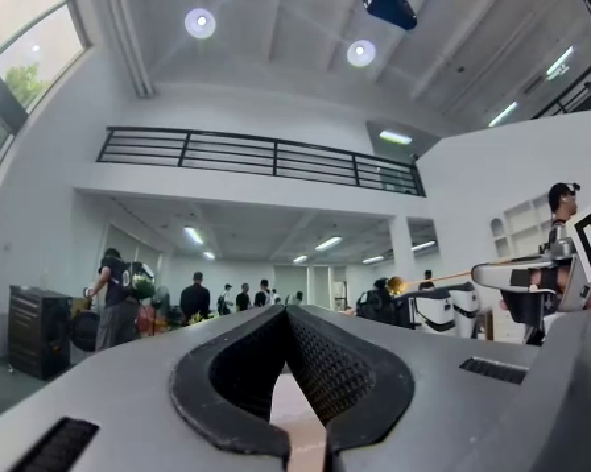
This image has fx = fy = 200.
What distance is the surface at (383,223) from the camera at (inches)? 170.6 inches
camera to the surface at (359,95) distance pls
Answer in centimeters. 410.7 centimeters
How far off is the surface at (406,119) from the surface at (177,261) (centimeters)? 824.8 centimeters
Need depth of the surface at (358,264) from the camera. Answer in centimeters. 790.3 centimeters
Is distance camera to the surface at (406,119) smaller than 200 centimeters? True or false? false
